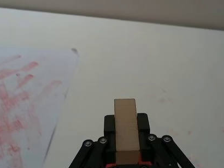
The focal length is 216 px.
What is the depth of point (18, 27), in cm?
38.5
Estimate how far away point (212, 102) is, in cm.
29.1
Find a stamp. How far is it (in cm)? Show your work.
Position in the image: (125, 120)
Edges: (115, 131), (138, 131)
Size in pixels = 138 - 115 = 23 px
Real size ≈ 1.7 cm
Depth = focal length · real size / size in pixels = 216 · 1.7 / 23 = 16.0 cm
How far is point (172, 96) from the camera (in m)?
0.296
